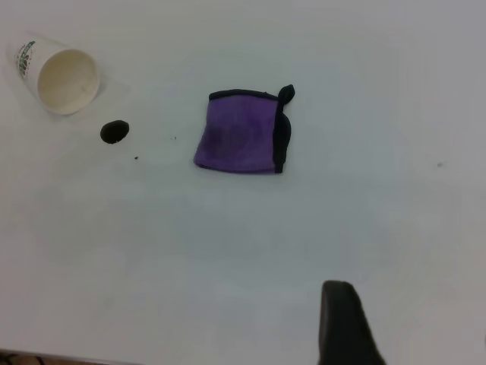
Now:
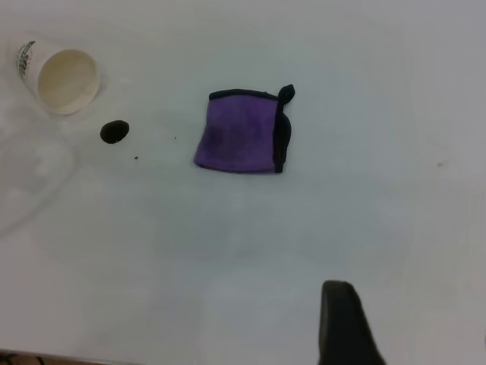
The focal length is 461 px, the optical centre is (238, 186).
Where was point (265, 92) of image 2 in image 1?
[265, 92]
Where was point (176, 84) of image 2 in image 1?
[176, 84]
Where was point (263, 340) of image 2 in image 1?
[263, 340]
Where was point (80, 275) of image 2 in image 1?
[80, 275]
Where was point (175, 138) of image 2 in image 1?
[174, 138]
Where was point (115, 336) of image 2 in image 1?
[115, 336]
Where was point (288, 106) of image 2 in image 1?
[288, 106]
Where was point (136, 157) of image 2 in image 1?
[136, 157]
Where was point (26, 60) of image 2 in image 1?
[27, 60]
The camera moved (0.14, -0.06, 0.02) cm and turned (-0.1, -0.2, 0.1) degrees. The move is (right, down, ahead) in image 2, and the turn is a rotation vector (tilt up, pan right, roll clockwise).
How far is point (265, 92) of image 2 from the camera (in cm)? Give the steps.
Match in image 1: (265, 92)
Lens distortion: small
Corrected for the turn = (265, 92) rotated by (0.1, 0.2, -0.1) degrees = (266, 91)
Shift in x = 266 - 265 = 1 px, too small to triangulate
Estimated depth ≈ 61.1 cm
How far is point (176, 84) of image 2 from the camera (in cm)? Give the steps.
Match in image 1: (176, 84)
Lens distortion: small
Corrected for the turn = (176, 84) rotated by (0.1, 0.2, -0.1) degrees = (177, 83)
Shift in x = 177 - 176 = 1 px, too small to triangulate
Estimated depth ≈ 63.2 cm
